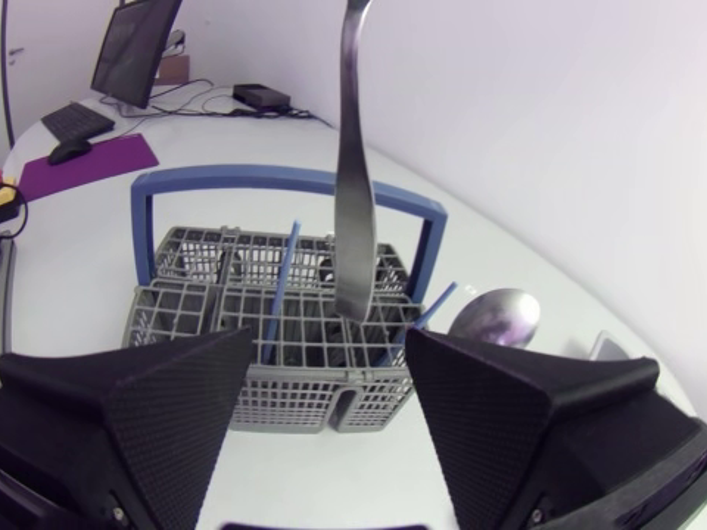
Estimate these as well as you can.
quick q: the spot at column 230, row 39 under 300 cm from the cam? Yes
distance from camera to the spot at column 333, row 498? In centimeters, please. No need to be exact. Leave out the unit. 24
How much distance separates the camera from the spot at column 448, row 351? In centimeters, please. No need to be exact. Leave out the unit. 8
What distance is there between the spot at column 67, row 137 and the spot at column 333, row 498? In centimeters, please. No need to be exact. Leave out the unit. 102
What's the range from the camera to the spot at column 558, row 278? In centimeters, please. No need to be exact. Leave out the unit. 59
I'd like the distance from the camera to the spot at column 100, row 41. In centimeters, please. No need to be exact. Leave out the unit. 153
